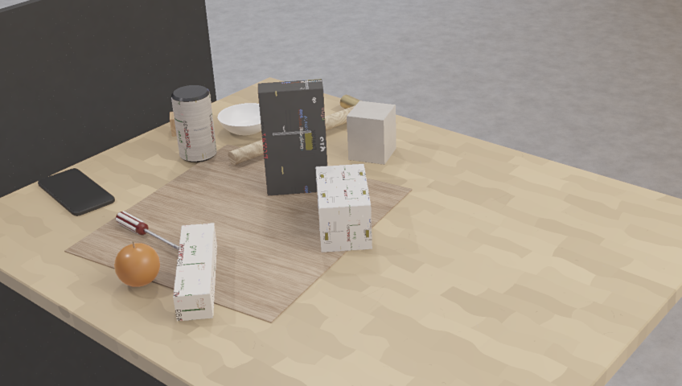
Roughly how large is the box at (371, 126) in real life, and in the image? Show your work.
True size ≈ 10.4 cm
Edges: (371, 102), (371, 162)
Apparent size = 162 - 102 = 60 px
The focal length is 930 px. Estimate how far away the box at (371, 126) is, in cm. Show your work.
Distance from the camera = focal length × true size / apparent size = 930 × 10.4 / 60 = 161.2 cm
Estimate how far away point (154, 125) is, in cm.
201.1
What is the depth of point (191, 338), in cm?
118.9
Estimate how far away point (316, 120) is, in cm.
144.6
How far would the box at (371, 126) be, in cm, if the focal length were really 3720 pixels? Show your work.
Distance from the camera = focal length × true size / apparent size = 3720 × 10.4 / 60 = 644.8 cm
